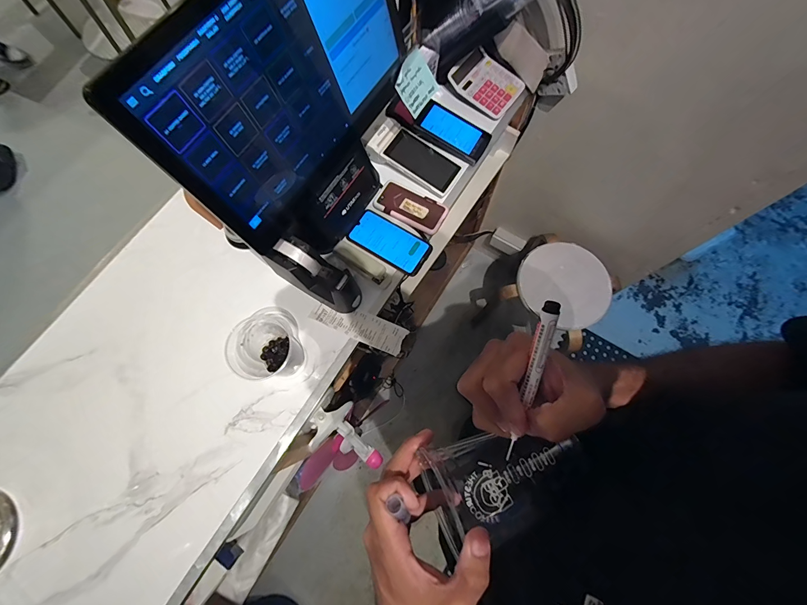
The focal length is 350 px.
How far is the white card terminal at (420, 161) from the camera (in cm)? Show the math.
Edges: (374, 132), (452, 185)
Physical size parallel to the image plane ≈ 19.0 cm
Size in the image = √((452 − 374)² + (185 − 132)²) = 94 px
Distance from the camera = focal length × physical size ÷ size in the image = 350 × 19.0 ÷ 94 = 70.7 cm
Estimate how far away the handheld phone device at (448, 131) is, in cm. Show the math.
Edges: (419, 114), (484, 152)
Physical size parallel to the image plane ≈ 15.5 cm
Size in the image = √((484 − 419)² + (152 − 114)²) = 75 px
Distance from the camera = focal length × physical size ÷ size in the image = 350 × 15.5 ÷ 75 = 72.3 cm
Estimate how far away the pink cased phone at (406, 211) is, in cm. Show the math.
Edges: (380, 193), (442, 223)
Physical size parallel to the image plane ≈ 13.6 cm
Size in the image = √((442 − 380)² + (223 − 193)²) = 69 px
Distance from the camera = focal length × physical size ÷ size in the image = 350 × 13.6 ÷ 69 = 69.0 cm
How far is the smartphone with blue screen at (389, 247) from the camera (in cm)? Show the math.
Edges: (356, 224), (423, 262)
Physical size parallel to the image plane ≈ 15.1 cm
Size in the image = √((423 − 356)² + (262 − 224)²) = 77 px
Distance from the camera = focal length × physical size ÷ size in the image = 350 × 15.1 ÷ 77 = 68.6 cm
